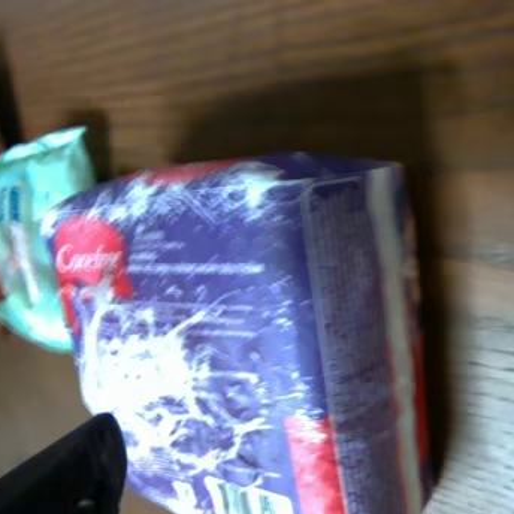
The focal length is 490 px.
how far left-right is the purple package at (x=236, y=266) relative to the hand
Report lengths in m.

0.021 metres left to line up with the purple package at (x=236, y=266).

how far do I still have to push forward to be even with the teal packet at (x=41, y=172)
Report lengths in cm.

Something like 15.9 centimetres.

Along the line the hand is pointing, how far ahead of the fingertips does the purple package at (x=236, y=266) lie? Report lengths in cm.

Approximately 4.0 centimetres.

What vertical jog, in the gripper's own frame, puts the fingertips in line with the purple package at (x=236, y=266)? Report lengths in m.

The up/down offset of the purple package at (x=236, y=266) from the tool axis, in the gripper frame, is 0.020 metres up.

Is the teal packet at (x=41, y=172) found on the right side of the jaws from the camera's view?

no

